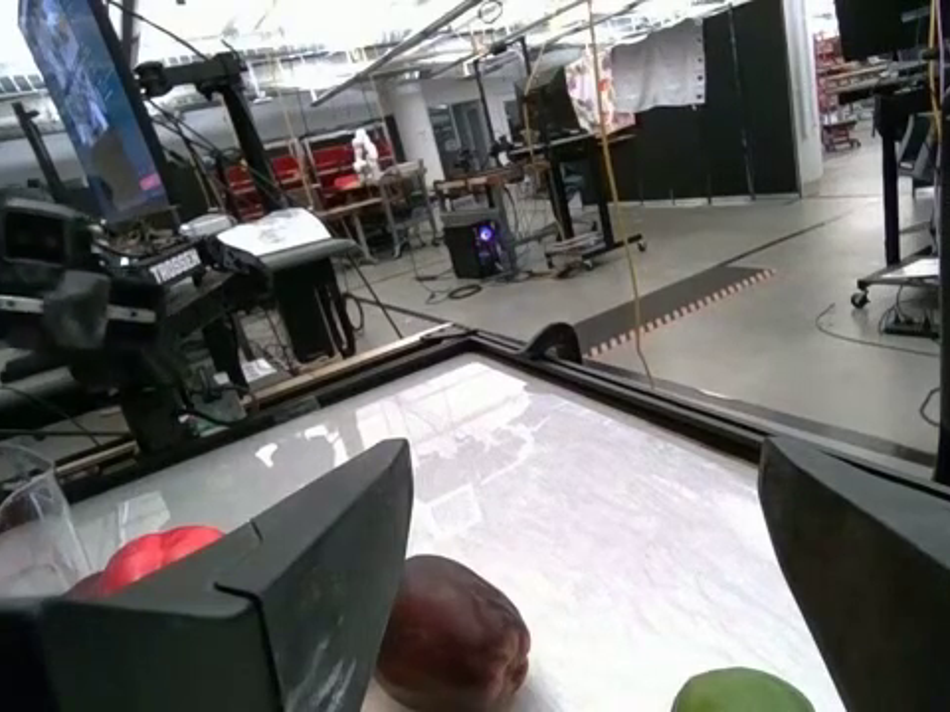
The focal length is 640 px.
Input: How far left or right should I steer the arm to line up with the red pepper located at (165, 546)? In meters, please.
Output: 0.216 m left
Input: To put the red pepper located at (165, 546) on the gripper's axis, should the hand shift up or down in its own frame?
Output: down
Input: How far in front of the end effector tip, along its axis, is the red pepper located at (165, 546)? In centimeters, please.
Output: 20.6 cm
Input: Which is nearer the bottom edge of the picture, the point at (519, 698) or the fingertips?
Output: the point at (519, 698)
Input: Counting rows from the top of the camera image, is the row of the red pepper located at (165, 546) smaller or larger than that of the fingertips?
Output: larger
